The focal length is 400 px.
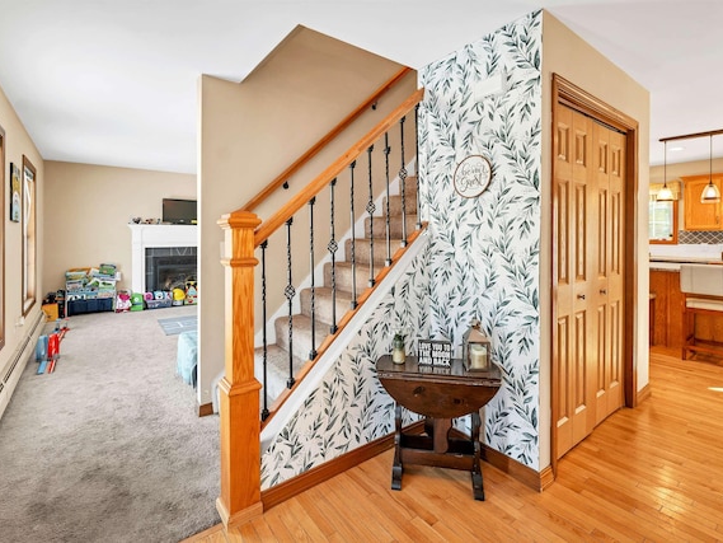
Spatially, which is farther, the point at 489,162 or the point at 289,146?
the point at 289,146

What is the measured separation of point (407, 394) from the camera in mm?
1979

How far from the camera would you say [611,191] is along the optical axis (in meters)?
2.65

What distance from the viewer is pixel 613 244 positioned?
2.69 m

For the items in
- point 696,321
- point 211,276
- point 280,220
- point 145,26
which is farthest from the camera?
point 696,321

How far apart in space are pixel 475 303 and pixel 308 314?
133cm

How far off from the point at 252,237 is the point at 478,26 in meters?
1.58

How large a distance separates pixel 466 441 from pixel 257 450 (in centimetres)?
113

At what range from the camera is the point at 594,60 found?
2.31 metres

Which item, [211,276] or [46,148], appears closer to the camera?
[211,276]

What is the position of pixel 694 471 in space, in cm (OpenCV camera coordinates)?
(177, 106, 212)

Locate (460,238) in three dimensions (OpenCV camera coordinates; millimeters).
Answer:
(579, -193, 2323)

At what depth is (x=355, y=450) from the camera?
86.0 inches

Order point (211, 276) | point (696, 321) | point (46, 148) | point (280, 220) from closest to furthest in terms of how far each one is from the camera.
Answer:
point (280, 220) < point (211, 276) < point (696, 321) < point (46, 148)

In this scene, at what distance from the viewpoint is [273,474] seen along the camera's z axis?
1.87 meters

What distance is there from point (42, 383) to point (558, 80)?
14.6ft

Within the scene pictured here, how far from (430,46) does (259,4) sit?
0.95 meters

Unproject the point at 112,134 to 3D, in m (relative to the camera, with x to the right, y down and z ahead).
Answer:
(-2.96, -1.63, 4.71)

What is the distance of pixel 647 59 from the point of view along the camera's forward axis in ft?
7.94

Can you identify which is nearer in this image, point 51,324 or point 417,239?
point 417,239

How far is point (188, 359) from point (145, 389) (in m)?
0.47

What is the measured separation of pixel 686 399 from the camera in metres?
3.00

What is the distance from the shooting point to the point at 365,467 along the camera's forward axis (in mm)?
2166
